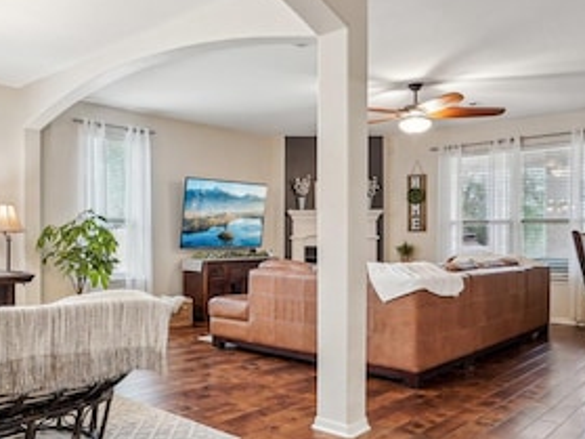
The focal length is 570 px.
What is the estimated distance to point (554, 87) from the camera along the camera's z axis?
646 centimetres

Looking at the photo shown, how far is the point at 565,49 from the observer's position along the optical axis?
5223 mm

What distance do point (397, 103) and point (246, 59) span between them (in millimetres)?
2415

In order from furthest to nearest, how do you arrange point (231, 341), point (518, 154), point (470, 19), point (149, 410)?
point (518, 154) → point (231, 341) → point (470, 19) → point (149, 410)

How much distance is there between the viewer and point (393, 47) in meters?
4.88

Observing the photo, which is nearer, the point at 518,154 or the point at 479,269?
the point at 479,269

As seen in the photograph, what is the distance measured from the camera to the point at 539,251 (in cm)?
781

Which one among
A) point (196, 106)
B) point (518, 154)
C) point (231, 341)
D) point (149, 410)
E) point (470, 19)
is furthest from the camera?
point (518, 154)

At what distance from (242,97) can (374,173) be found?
3036mm

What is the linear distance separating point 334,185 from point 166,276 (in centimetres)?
442

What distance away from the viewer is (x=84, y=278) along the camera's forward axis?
5302 millimetres

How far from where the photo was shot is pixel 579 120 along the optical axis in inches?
302

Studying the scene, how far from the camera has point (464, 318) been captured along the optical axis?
4.78 metres

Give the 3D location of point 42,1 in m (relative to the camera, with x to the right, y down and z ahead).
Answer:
(-1.63, -1.43, 3.48)

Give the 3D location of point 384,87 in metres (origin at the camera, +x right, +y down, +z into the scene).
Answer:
(0.86, -1.34, 6.15)

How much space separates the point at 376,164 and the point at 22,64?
5.39m

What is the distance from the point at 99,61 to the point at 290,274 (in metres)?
2.38

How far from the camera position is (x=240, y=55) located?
15.9ft

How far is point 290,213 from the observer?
861 cm

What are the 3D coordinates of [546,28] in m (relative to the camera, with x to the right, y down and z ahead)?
(1.77, -1.39, 4.68)

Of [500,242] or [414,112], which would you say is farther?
[500,242]

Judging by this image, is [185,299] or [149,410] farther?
[185,299]

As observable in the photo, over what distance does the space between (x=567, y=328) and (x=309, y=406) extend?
15.4ft
